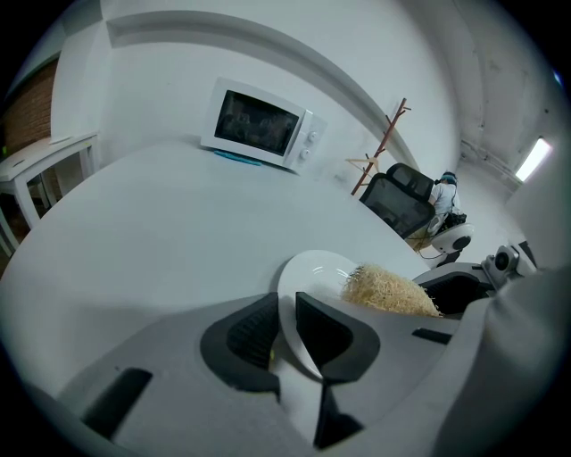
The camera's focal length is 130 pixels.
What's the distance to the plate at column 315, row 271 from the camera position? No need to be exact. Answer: approximately 15 centimetres
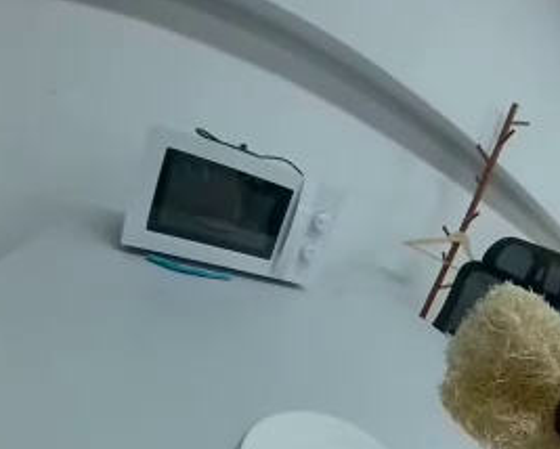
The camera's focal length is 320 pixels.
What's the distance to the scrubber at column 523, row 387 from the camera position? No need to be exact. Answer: approximately 9 centimetres
